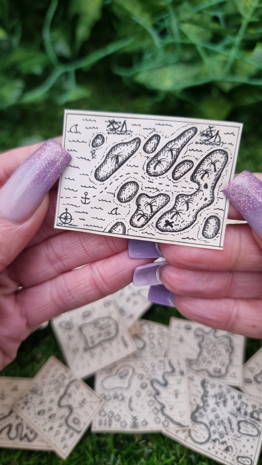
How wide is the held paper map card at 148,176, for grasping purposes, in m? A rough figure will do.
0.06 m
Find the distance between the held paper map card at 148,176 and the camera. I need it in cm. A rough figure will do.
17 cm
